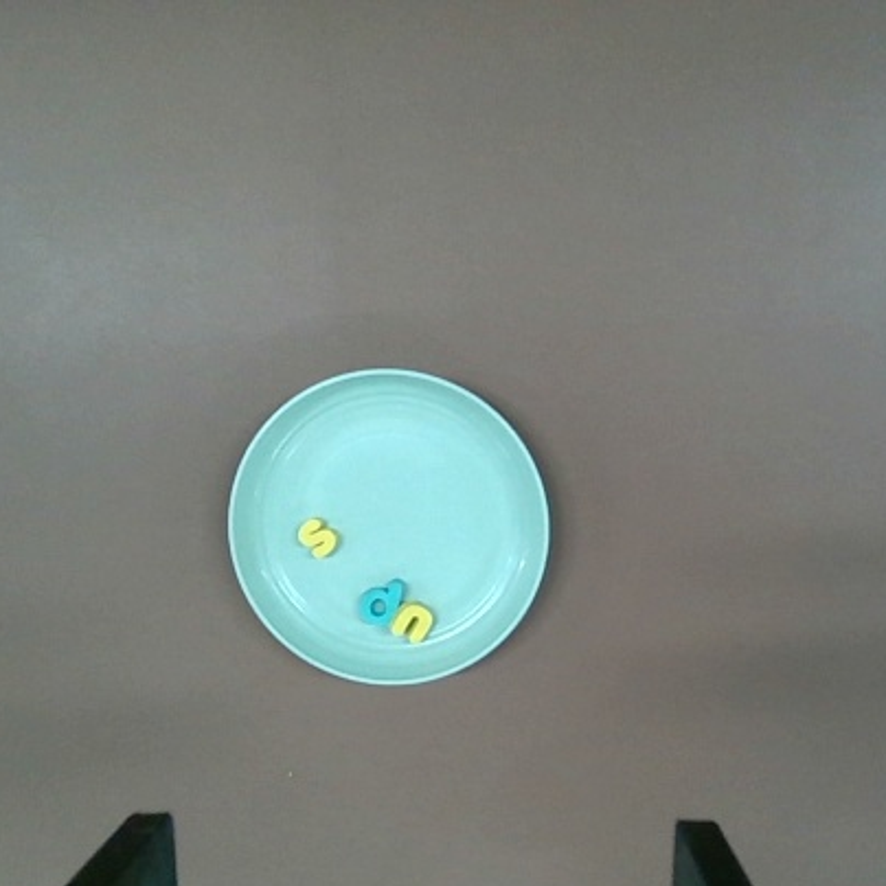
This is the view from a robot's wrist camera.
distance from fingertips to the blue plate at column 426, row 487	38.7 centimeters
